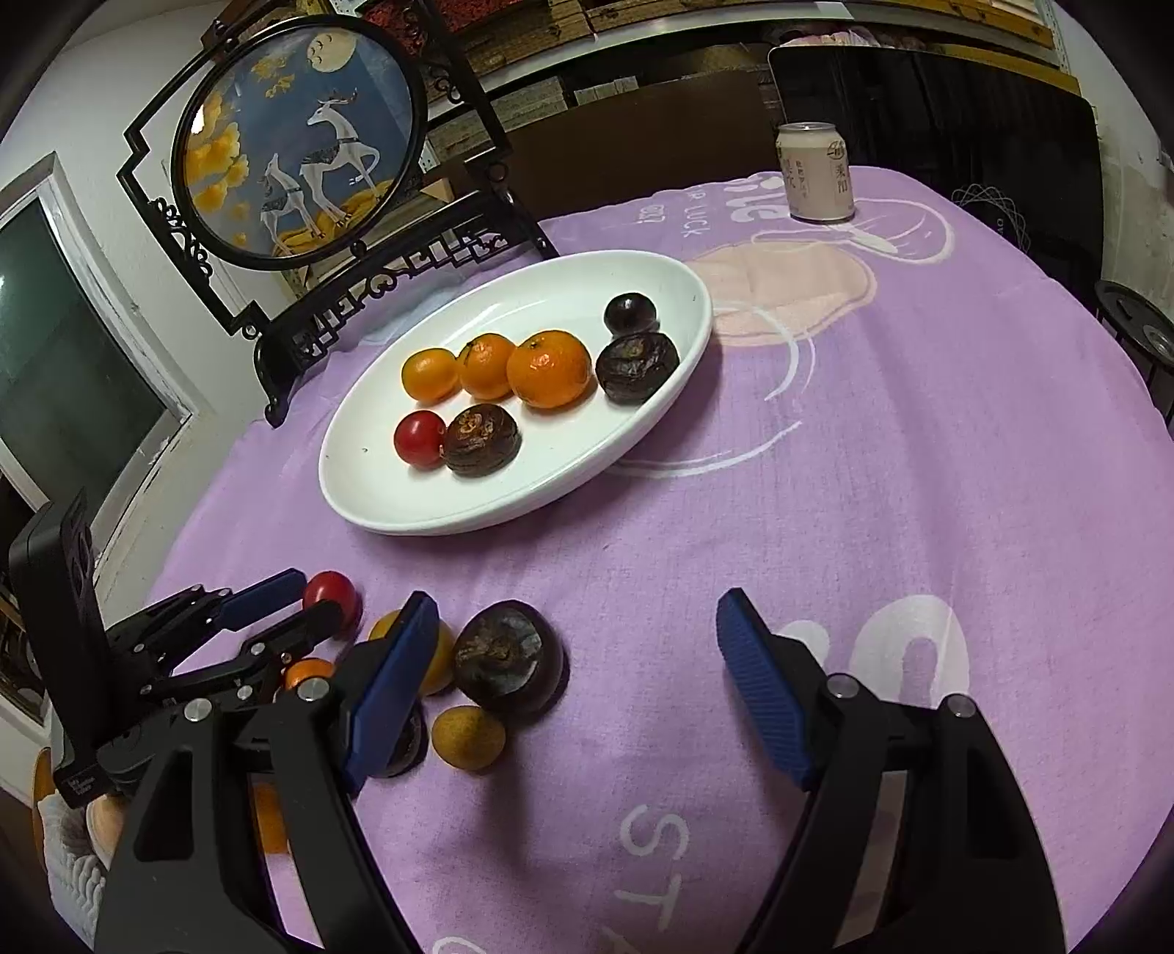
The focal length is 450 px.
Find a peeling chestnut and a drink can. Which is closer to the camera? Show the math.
Peeling chestnut: pixel (633, 365), depth ≈ 20.6 cm
Drink can: pixel (813, 153), depth ≈ 26.1 cm
Compare the depths: 20.6 < 26.1
Closer: peeling chestnut
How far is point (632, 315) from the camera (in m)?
0.244
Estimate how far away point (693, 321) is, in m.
0.222
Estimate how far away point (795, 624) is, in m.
0.132
